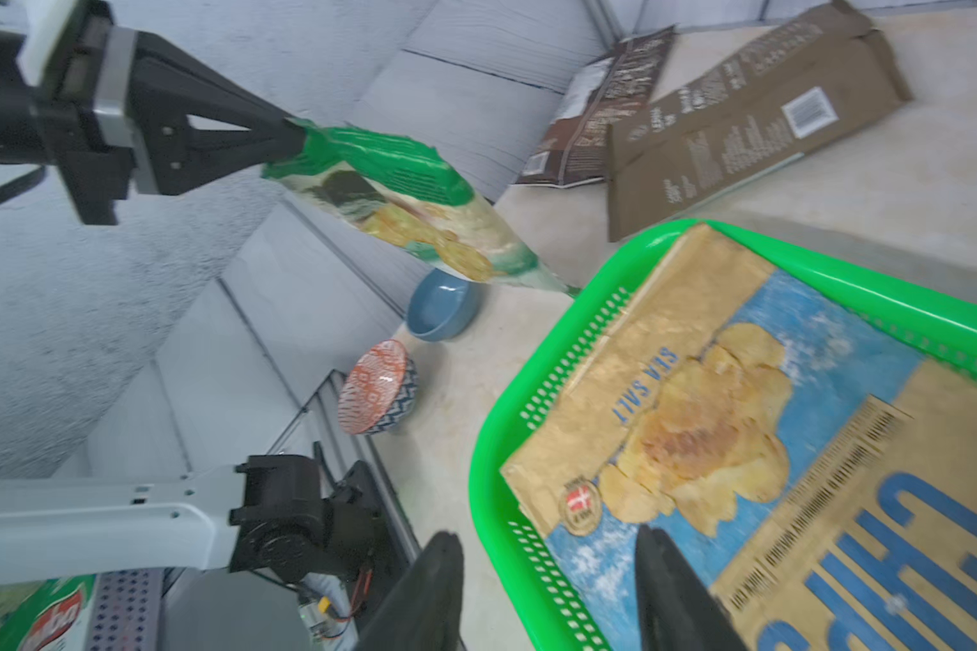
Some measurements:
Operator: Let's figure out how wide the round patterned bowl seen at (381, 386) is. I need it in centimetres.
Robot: About 11.2 centimetres
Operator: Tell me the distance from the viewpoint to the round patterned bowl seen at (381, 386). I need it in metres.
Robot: About 0.516 metres
